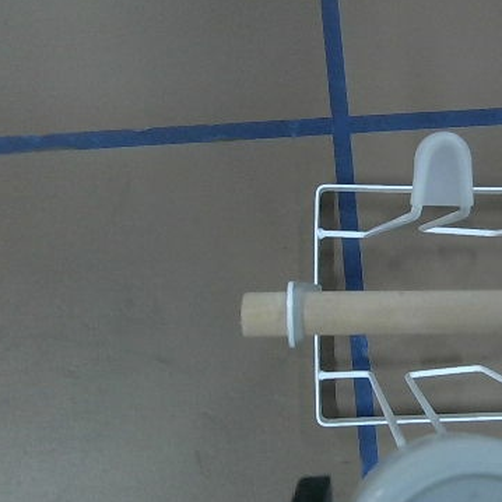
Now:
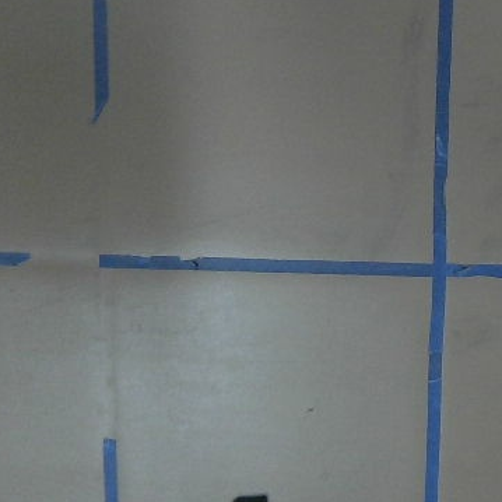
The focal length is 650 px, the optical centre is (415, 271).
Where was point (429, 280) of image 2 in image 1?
out of view
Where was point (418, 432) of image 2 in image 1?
out of view
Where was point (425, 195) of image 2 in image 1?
out of view
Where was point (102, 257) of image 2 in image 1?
out of view
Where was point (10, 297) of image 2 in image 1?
out of view
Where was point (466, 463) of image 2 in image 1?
out of view
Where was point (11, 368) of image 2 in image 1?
out of view
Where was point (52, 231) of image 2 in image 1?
out of view
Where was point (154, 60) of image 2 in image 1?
out of view
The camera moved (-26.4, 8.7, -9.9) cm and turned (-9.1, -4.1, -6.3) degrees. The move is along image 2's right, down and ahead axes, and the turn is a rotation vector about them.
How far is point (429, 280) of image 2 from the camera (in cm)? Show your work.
Same point in image 1: out of view, so can't triangulate
Estimated depth ≈ 48.2 cm
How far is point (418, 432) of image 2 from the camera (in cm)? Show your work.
Same point in image 1: out of view, so can't triangulate
Estimated depth ≈ 49.6 cm
